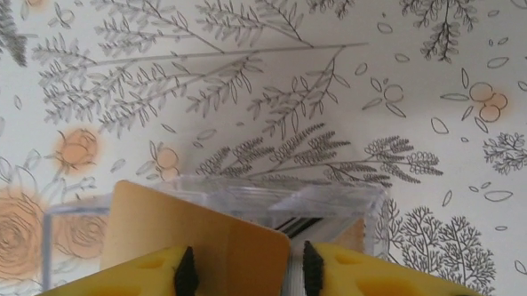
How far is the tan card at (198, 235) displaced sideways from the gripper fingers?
14 millimetres left
